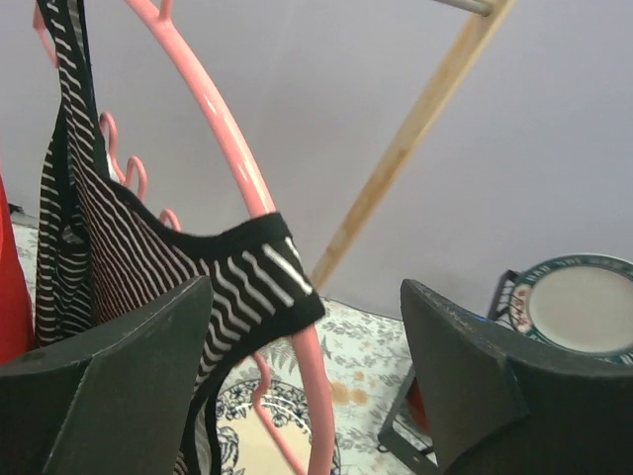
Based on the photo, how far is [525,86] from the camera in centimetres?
49.6

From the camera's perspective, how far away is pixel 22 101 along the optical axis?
53.6 centimetres

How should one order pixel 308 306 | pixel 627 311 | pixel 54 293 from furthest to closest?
pixel 627 311
pixel 54 293
pixel 308 306

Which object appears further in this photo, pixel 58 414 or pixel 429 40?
pixel 429 40

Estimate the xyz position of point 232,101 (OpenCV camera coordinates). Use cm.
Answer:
(-10.4, -19.1, 52.8)

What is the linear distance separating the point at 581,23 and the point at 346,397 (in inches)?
24.20

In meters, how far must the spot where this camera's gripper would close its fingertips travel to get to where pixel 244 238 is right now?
0.03

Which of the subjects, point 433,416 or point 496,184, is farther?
point 496,184

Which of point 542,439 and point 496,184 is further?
point 496,184

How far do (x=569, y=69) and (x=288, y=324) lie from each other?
1.724 ft

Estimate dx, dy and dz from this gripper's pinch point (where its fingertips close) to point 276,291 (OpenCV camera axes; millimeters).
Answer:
(-12, 2, 6)

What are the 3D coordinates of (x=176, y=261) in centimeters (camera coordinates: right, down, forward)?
(-7.0, 1.1, 20.6)

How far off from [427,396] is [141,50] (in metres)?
0.53

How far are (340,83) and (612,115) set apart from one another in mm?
369

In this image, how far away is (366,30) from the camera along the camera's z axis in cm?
46.2

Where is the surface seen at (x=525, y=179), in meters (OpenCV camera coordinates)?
(0.335, -0.095, 0.593)

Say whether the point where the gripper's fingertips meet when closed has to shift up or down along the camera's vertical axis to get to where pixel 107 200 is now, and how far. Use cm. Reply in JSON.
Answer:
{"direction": "up", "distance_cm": 4.5}

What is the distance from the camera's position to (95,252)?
0.31 meters

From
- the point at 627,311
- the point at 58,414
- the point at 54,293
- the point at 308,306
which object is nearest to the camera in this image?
the point at 58,414

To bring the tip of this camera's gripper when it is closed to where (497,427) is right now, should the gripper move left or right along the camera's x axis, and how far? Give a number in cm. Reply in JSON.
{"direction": "right", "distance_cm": 3.8}

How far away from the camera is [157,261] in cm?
22.4

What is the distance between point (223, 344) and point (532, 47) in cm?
50.6

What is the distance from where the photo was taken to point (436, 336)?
10.8 centimetres

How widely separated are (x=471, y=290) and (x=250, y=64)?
1.923 ft

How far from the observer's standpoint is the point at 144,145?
0.58 m

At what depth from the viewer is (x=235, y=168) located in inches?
6.22

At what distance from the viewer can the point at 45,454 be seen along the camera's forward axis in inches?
2.41
